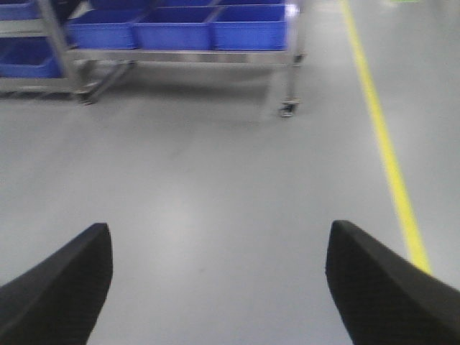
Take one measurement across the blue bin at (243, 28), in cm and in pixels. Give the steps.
True size: about 40.6 cm
Opposite edges: (213, 29), (286, 27)
Size in the image = sqrt((286 - 213)^2 + (29 - 27)^2) = 73 px
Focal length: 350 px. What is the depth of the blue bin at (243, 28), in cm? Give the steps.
Distance from the camera = focal length * true size / size in the image = 350 * 40.6 / 73 = 194.7 cm
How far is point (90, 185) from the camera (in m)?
1.76
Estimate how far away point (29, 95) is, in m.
2.64
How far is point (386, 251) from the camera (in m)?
0.09
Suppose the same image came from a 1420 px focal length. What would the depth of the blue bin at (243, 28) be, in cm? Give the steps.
Distance from the camera = focal length * true size / size in the image = 1420 * 40.6 / 73 = 789.8 cm
